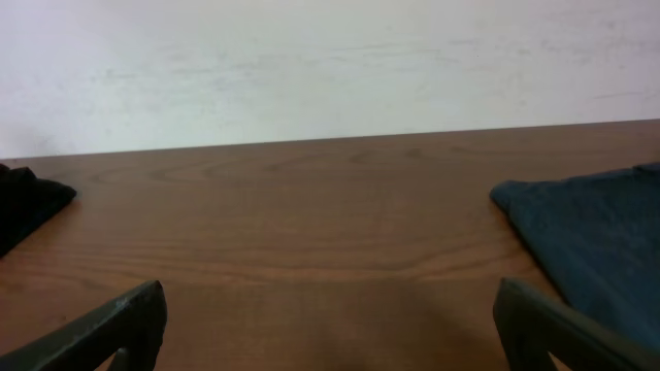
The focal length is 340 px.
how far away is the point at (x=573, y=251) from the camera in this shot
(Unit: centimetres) 29.4 centimetres
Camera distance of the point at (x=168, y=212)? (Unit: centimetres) 44.6 centimetres
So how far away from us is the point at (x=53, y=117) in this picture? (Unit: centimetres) 62.6 centimetres
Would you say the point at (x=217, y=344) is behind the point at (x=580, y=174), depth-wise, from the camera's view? no
